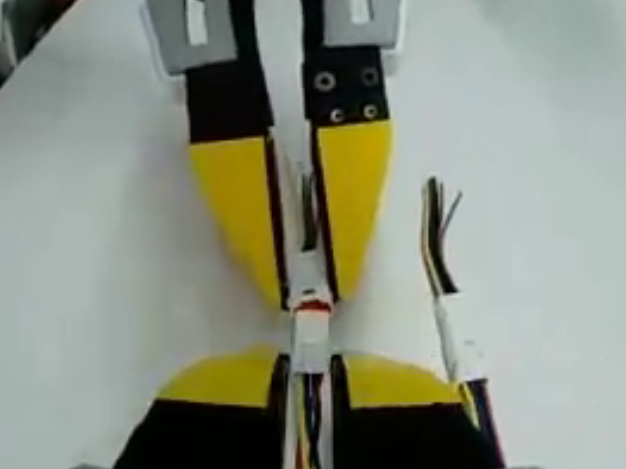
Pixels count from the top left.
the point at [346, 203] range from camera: 5.4 in
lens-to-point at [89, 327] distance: 6.6 in
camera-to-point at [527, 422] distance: 5.8 in
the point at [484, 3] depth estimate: 14.9 in
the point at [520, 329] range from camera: 6.8 in
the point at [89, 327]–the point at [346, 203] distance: 4.1 in
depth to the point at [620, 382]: 6.1 in
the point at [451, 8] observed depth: 14.4 in
